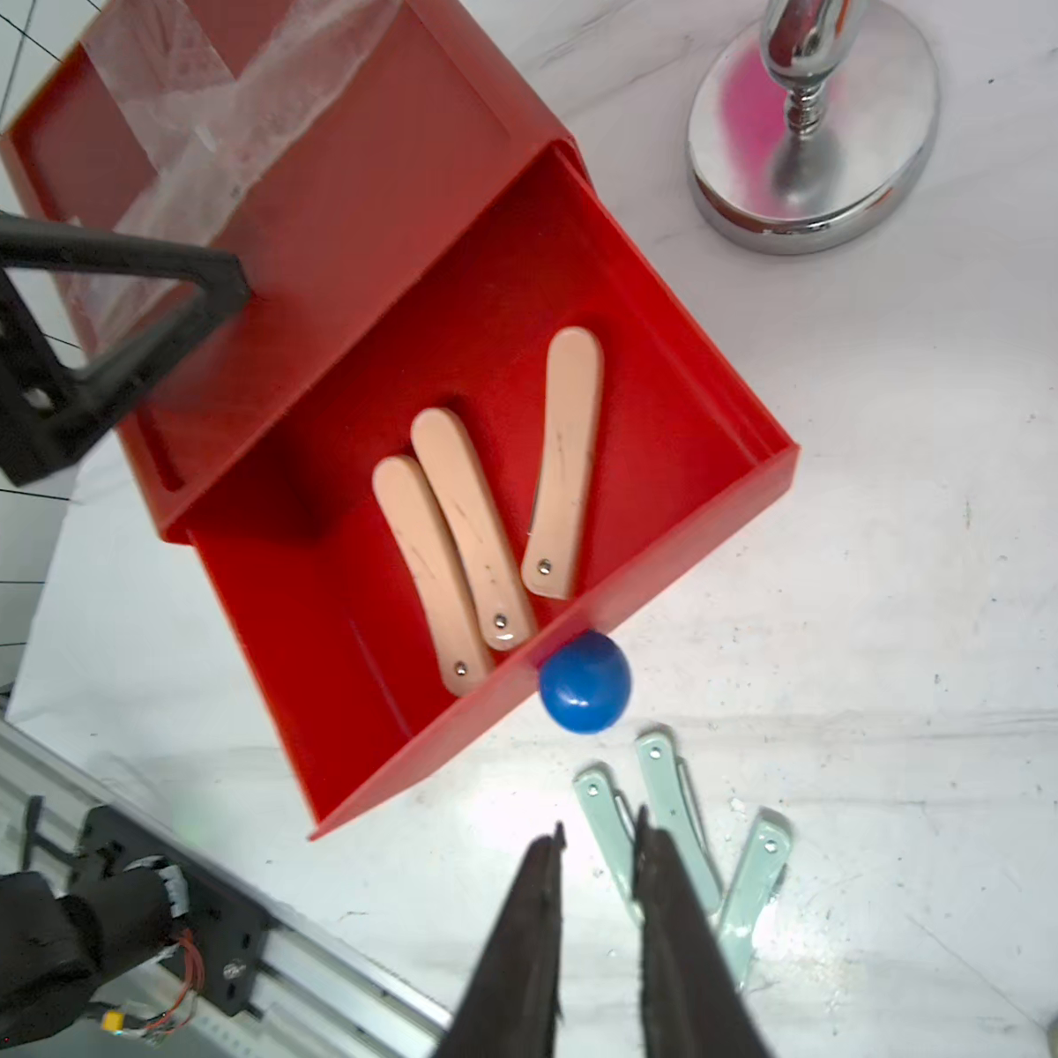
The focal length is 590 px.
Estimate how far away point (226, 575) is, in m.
0.217
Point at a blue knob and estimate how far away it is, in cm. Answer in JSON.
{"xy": [584, 674], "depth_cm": 18.3}
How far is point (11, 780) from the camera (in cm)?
52.3
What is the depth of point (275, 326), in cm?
20.7
